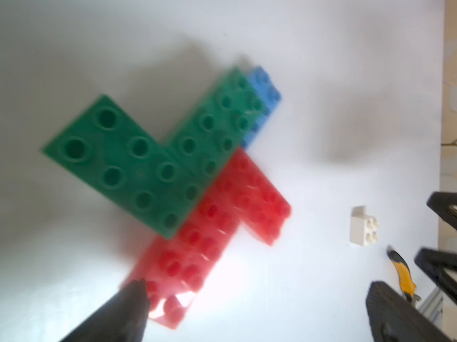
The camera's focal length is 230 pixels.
is the red studded plastic brick seen at (242, 187) narrow enough for a gripper opening of 0.7 in?

no

With respect to the blue brick seen at (269, 93), where is the green brick seen at (103, 147) in depth from the camera: farther or closer?

closer

To get the red studded plastic brick seen at (242, 187) over to the green brick seen at (103, 147), would it have to move closer to the camera or farther from the camera?

closer

